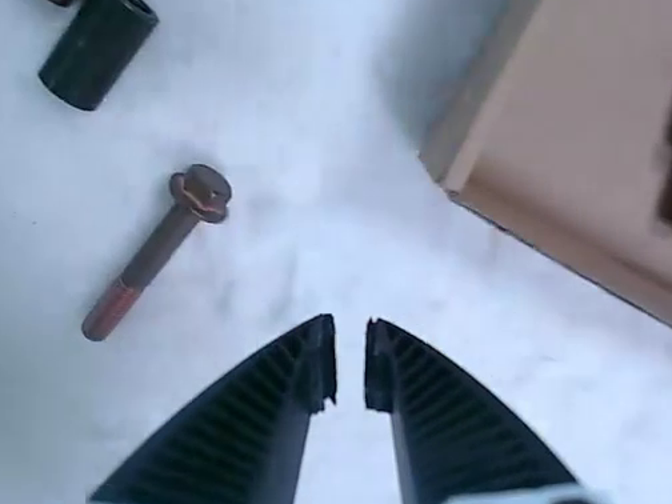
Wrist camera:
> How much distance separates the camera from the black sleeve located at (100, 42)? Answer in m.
0.174m
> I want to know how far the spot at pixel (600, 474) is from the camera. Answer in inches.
8.8in
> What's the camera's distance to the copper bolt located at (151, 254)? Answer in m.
0.201m
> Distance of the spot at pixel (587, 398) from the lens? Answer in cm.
21.5cm
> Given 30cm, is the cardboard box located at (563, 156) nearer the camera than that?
Yep
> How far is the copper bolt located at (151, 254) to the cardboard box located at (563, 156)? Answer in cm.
13.6cm
